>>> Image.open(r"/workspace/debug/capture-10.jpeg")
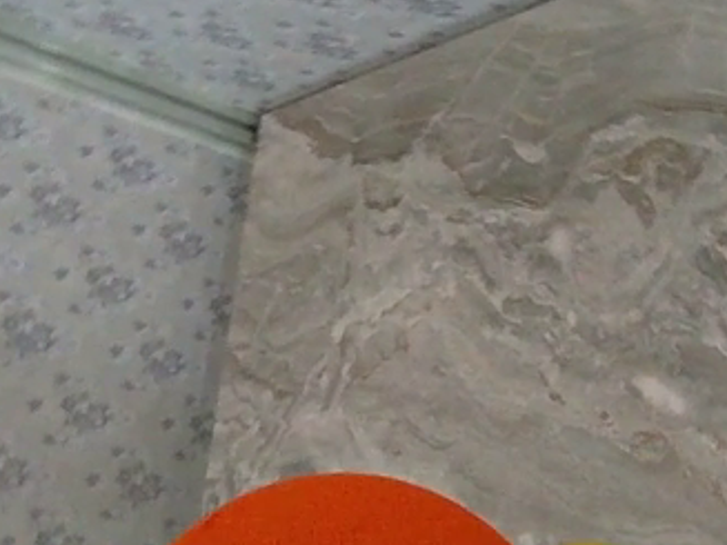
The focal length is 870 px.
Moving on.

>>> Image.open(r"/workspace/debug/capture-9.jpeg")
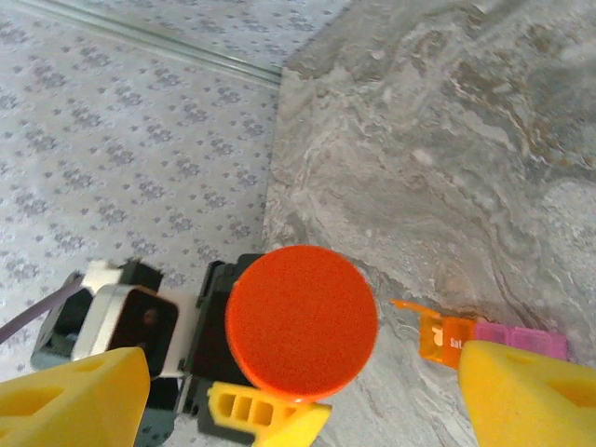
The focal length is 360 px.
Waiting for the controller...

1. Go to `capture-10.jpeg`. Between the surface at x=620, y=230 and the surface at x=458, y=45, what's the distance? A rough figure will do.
approximately 213 mm
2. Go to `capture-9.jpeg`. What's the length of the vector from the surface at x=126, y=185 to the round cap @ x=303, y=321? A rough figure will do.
approximately 694 mm
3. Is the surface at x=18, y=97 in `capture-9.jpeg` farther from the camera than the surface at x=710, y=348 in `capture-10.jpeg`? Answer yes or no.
yes
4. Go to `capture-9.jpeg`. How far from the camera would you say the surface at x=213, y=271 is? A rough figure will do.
approximately 250 mm
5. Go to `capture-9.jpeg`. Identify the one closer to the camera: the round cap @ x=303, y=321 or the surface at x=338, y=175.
the round cap @ x=303, y=321
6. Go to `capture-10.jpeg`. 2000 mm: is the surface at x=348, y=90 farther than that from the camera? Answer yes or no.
no
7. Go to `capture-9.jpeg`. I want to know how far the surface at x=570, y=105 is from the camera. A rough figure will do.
approximately 258 mm
